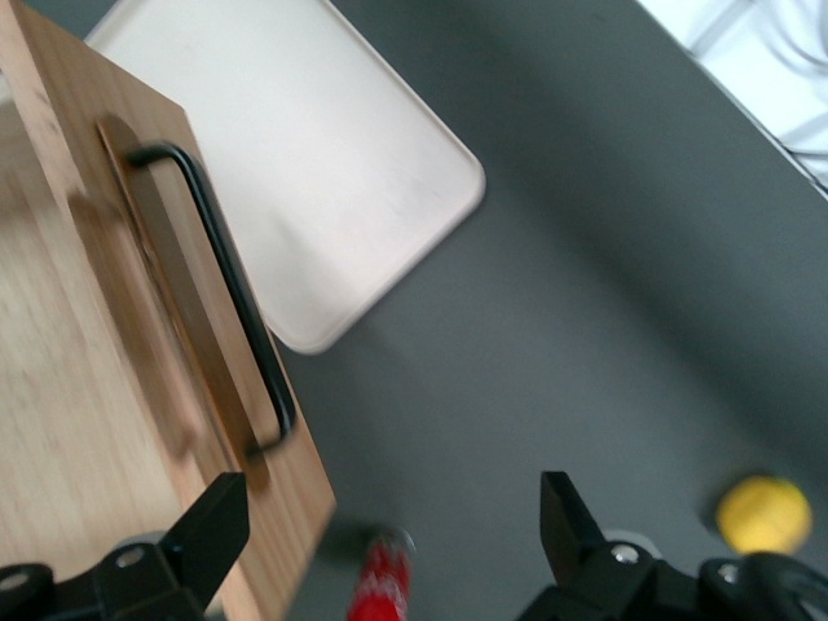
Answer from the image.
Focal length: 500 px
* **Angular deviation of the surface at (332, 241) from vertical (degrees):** 90
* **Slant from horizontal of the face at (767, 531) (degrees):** 9
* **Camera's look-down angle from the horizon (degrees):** 82
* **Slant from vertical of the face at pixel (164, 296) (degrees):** 7
